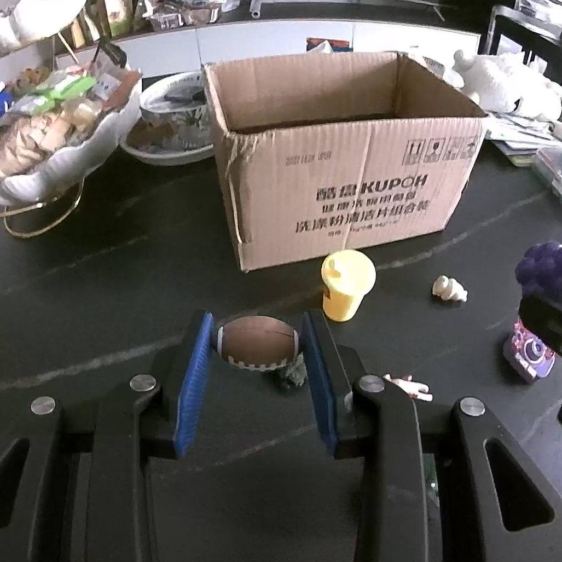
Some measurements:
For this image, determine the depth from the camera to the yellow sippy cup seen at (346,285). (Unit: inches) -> 9.6 in or so.
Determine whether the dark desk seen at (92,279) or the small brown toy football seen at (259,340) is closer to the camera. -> It's the small brown toy football.
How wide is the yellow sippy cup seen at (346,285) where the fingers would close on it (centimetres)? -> I'd estimate 3.9 cm.
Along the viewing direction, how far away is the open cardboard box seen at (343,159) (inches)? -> Approximately 9.3 in.
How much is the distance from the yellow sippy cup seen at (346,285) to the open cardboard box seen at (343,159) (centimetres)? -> I get 9.2 cm.
